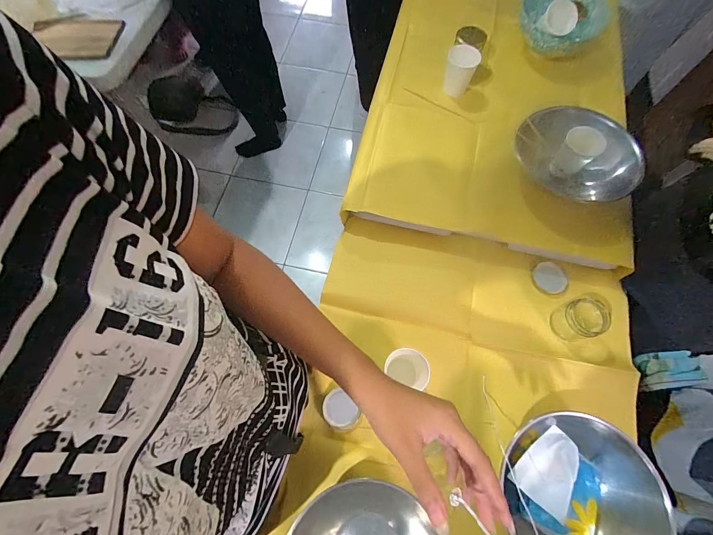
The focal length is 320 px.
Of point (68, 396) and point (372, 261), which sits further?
point (372, 261)

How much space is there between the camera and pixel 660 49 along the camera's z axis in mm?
1002

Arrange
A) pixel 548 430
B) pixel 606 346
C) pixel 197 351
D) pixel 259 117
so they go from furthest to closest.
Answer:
1. pixel 259 117
2. pixel 606 346
3. pixel 548 430
4. pixel 197 351

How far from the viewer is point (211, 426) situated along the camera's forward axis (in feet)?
0.737

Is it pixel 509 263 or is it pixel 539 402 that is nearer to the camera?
pixel 539 402

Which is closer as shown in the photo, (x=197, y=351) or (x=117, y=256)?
(x=117, y=256)

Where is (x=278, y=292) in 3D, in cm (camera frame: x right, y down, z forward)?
(-8.3, 2.7, 34.4)

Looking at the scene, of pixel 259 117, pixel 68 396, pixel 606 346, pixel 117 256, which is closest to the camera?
pixel 68 396

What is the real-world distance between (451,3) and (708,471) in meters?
1.404

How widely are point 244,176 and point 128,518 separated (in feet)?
5.266

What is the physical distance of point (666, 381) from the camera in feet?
3.319

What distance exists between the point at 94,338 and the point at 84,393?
2.7 cm

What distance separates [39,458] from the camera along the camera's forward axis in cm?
15.0

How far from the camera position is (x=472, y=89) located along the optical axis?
0.814 meters

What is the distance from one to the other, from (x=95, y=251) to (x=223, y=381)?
11.2 centimetres

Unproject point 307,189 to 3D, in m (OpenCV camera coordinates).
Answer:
(-0.232, -0.371, 1.548)

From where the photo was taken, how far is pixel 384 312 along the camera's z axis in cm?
65.8

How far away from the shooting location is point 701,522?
77.8 centimetres

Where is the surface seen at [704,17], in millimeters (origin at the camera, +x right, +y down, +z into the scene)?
(980, -703, 910)

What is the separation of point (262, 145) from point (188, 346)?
1.596 metres

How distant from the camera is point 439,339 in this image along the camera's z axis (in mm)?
636

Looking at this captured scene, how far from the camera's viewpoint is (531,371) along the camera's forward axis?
60.7cm

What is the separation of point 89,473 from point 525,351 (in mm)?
652
